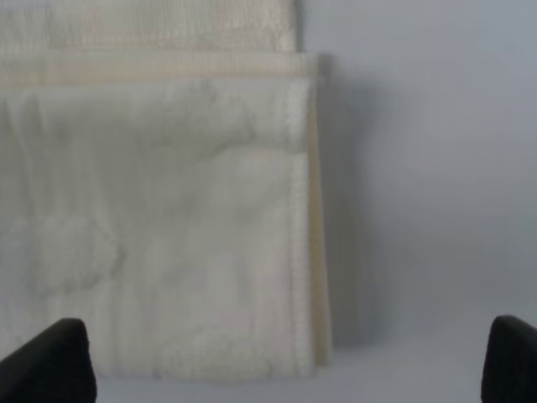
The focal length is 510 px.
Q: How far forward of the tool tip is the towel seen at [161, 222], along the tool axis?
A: 83 millimetres.
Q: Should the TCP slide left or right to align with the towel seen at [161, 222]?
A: Left.
